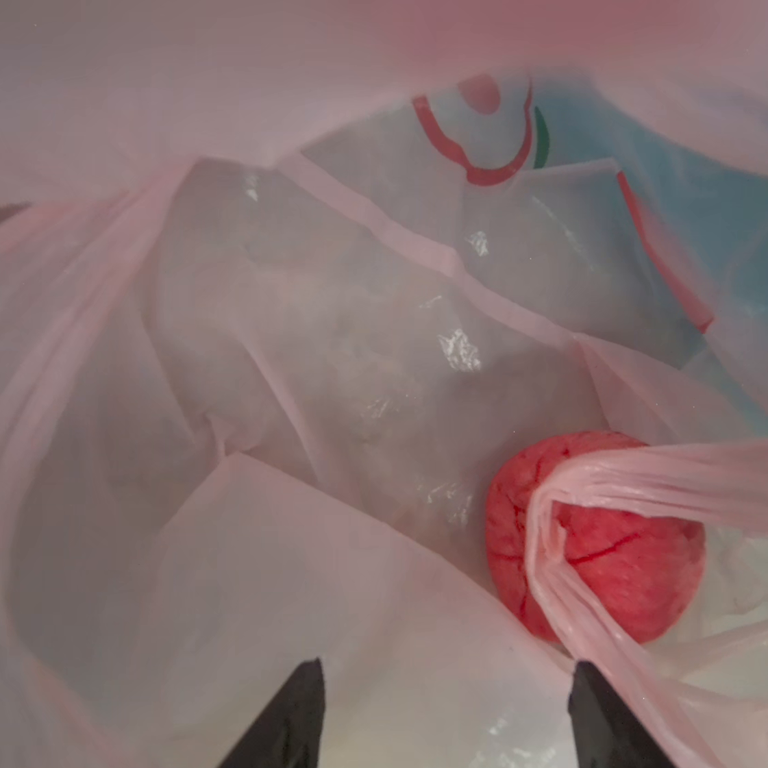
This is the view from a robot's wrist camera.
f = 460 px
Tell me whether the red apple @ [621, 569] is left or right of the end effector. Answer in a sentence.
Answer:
I'd say right.
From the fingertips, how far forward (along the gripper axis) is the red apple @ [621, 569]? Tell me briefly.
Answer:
Estimated 37 millimetres.
